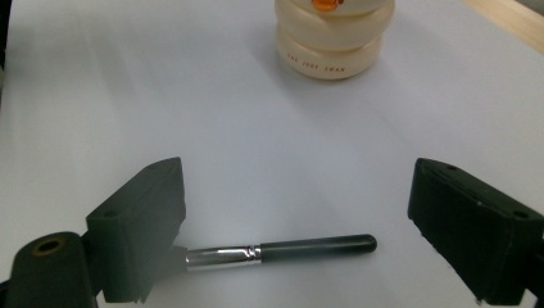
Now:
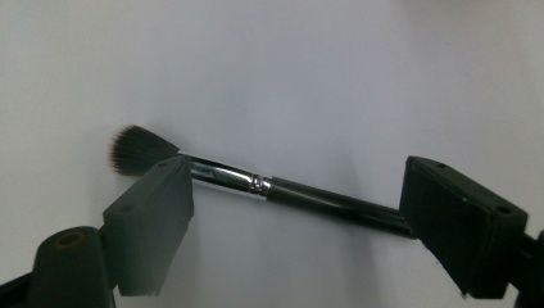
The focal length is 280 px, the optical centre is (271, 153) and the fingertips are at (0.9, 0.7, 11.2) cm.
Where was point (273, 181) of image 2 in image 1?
[262, 246]
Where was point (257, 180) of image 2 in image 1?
[250, 249]
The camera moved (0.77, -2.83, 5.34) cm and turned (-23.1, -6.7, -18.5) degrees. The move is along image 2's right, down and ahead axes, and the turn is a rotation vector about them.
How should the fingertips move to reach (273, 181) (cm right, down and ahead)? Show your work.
Same point in image 1: (262, 246)
Lens distortion: small
With the camera's turn undone = (262, 246) rotated by (23.1, 6.7, 18.5) degrees = (284, 130)
Shift in y = 130 - 181 = -51 px
Pixels from centre = 130 - 153 = -23 px
Depth = (focal length * move down - pixels from centre * move ahead) / shift = (280 * (-2.83) - (-23) * 5.34) / (-51) = (-792.4 - (-122.82)) / (-51) = -669.58 / (-51) = 13.1 cm
Right of the camera = (x - centre x) * depth / focal length = (273 - 271) * 13.1 / 280 = 0.1 cm
Down from the camera = (y - centre y) * depth / focal length = (181 - 153) * 13.1 / 280 = 1.3 cm
Offset = (right, down, depth) - fingertips = (0.1, 1.3, 13.1) - (0.9, 0.7, 11.2) = (-0.8, 0.6, 1.9) cm
Between the fingers? no
